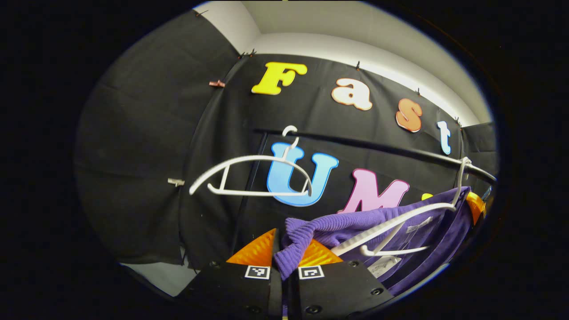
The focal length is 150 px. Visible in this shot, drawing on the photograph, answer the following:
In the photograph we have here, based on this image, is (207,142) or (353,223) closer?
(353,223)

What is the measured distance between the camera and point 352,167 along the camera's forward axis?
1.990 feet

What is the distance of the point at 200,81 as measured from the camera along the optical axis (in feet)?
2.166

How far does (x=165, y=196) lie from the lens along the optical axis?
0.620 m

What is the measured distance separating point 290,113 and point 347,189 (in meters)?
0.509

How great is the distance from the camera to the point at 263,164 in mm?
716

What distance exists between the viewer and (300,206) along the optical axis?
0.622m

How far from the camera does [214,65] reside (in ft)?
2.261

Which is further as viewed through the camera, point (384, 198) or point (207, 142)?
point (207, 142)

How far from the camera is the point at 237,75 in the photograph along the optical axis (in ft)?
2.712

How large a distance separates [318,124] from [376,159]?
35.4 cm

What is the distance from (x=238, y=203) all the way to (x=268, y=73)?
36.49 inches

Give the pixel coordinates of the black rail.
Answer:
(400, 151)

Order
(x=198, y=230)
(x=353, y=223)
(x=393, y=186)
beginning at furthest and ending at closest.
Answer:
(x=198, y=230)
(x=393, y=186)
(x=353, y=223)

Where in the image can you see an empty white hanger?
(253,175)

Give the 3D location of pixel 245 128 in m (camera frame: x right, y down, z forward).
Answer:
(-0.217, -0.222, 0.751)

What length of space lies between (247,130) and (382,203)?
2.709ft

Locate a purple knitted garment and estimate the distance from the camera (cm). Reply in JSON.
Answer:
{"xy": [355, 224], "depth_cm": 12.9}

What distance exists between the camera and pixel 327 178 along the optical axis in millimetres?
613

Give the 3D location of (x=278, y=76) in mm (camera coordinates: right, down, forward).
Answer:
(-37, -611, 733)
